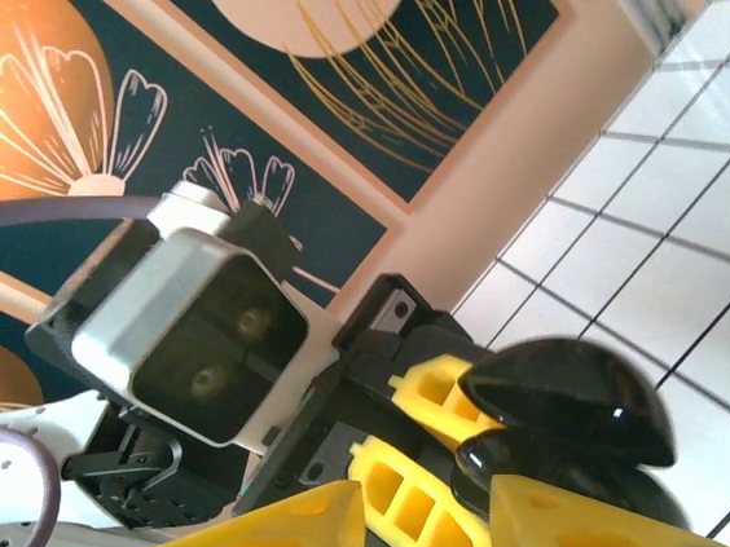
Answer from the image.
the case at (570, 402) up/down from approach axis (gripper frame): 0.018 m up
the case at (570, 402) ahead of fingertips along the approach axis: 0.007 m
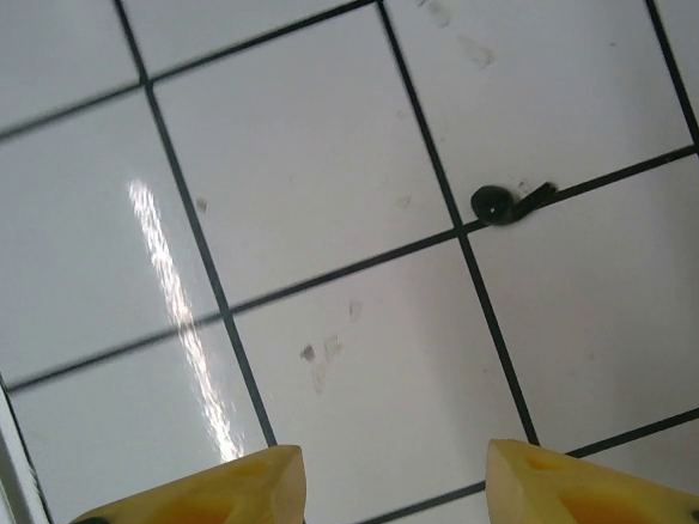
the black earbud at (503, 203) up/down from approach axis (gripper frame): 0.021 m up
the black earbud at (503, 203) ahead of fingertips along the approach axis: 0.113 m
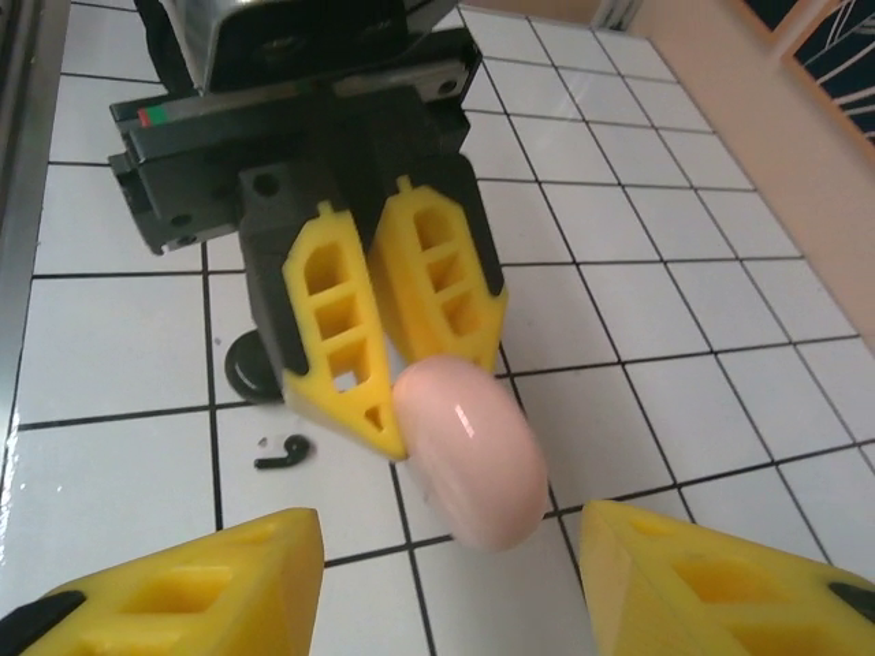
the tiny black hooked earbud at (301, 447) ahead of fingertips along the approach axis: 0.185 m
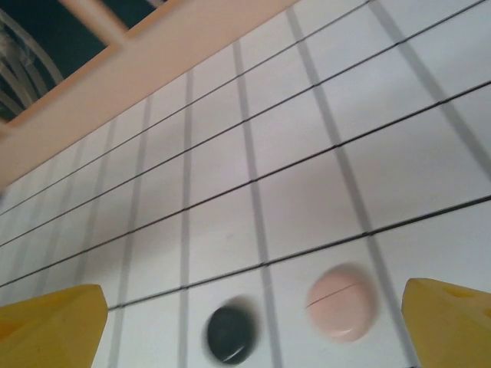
the shut black charging case at (232, 334) ahead of fingertips along the approach axis: 0.108 m
